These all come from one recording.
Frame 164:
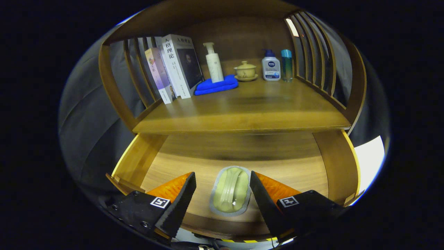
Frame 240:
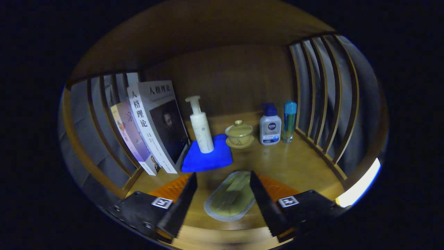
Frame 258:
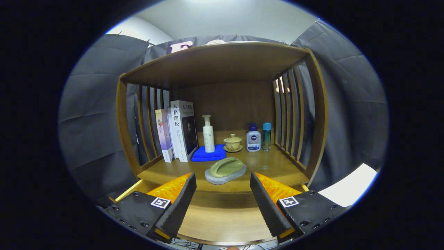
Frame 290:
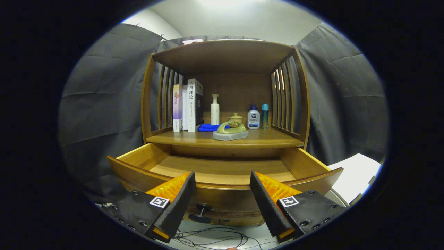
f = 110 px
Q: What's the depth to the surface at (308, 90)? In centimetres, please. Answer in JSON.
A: {"result_cm": 25.0}
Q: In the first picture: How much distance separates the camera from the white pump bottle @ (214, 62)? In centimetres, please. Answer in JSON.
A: {"result_cm": 30.8}
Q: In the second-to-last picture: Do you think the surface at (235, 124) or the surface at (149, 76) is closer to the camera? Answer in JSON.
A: {"result": "surface at (149, 76)"}
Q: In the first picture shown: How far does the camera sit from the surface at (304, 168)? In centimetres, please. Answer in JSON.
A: {"result_cm": 19.7}
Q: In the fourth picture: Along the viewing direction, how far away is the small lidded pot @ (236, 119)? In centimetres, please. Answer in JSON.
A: {"result_cm": 54.7}
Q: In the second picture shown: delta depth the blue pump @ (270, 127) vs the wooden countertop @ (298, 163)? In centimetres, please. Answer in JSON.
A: {"result_cm": 6.4}
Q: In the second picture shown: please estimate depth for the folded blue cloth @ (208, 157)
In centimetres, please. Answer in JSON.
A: {"result_cm": 28.3}
